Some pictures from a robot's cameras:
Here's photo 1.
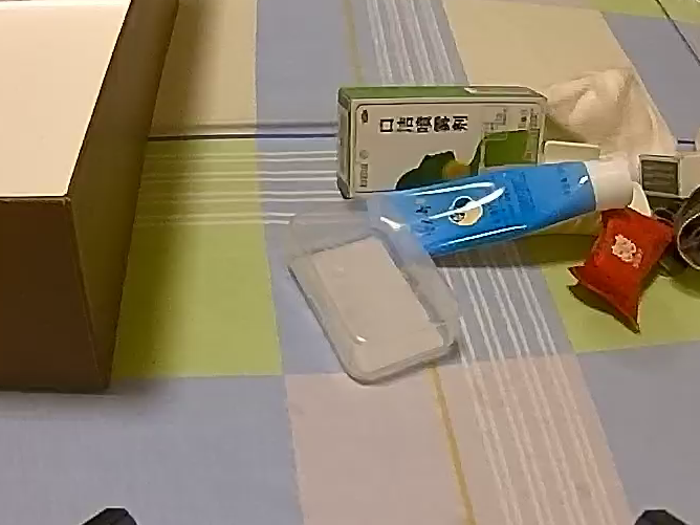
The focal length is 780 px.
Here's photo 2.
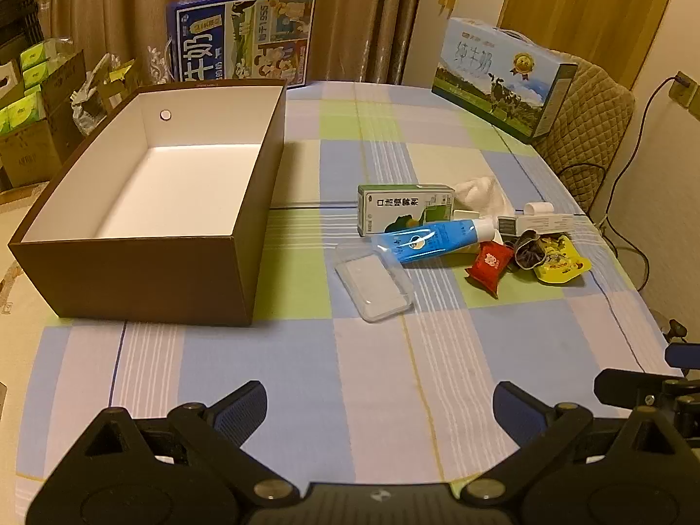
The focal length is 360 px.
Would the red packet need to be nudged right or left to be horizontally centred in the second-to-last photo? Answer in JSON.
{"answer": "left"}

